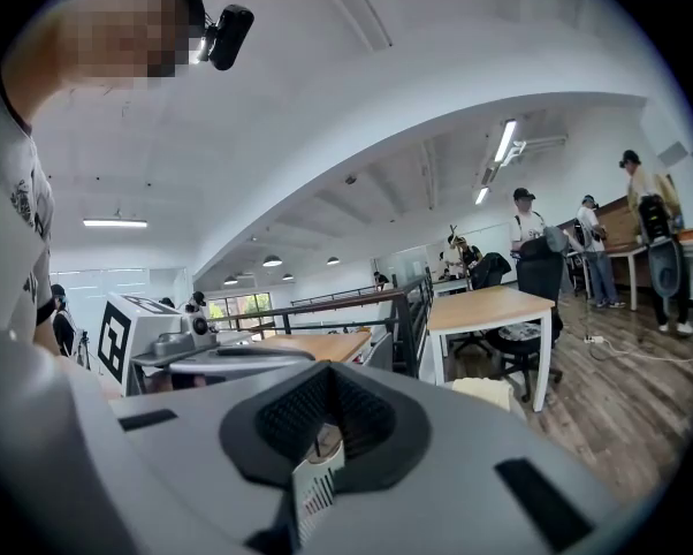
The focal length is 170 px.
Question: Depth reading at point column 223, row 150 in feet?
Answer: 6.7 feet.

Question: Estimate depth: point column 184, row 266. Measure in feet.
Answer: 9.6 feet.

Question: What's the depth to point column 390, row 135 in feet?
Answer: 3.4 feet.

Question: Could you estimate how far point column 195, row 259 is from the camera in feet?
Answer: 10.0 feet.

Question: Tell me the distance between point column 388, row 227 and point column 184, row 266. Measure in feet.
Answer: 20.7 feet.

Question: What's the depth of point column 222, row 156 in this frame in feet?
Answer: 6.7 feet.

